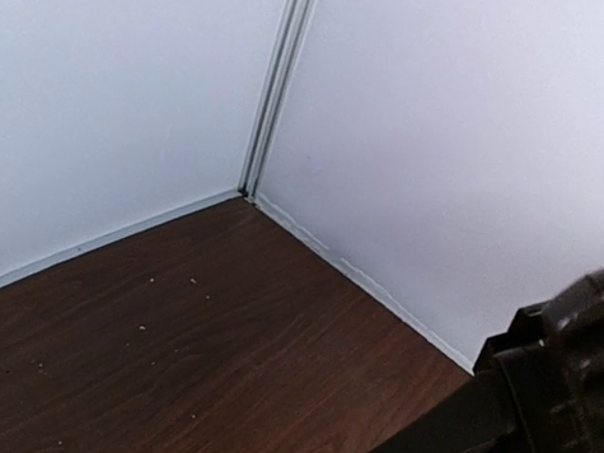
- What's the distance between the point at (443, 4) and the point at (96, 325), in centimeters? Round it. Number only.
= 63
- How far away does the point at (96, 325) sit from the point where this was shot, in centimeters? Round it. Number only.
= 48
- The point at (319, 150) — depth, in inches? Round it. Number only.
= 29
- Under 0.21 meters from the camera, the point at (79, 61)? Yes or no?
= No
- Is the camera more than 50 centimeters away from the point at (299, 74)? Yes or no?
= Yes
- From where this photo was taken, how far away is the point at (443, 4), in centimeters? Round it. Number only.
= 52
